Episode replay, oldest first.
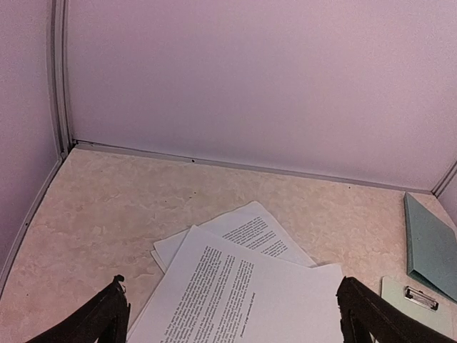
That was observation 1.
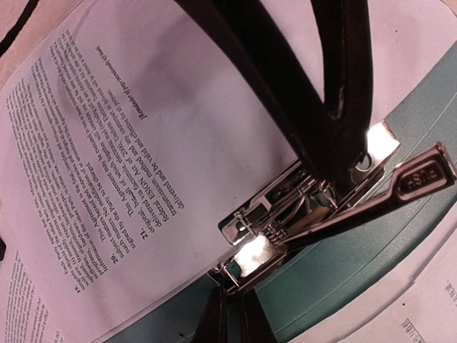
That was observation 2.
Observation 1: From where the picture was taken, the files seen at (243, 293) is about 12.5 inches away.
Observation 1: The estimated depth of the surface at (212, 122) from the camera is 19.9 inches.
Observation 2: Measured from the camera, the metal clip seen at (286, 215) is 3.9 inches away.
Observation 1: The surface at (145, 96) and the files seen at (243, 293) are 15.1 inches apart.
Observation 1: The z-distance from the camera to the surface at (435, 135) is 22.5 inches.
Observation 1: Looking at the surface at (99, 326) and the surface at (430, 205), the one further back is the surface at (430, 205).
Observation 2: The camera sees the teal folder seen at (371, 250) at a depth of 3.7 inches.
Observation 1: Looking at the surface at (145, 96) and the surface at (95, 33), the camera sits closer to the surface at (95, 33).
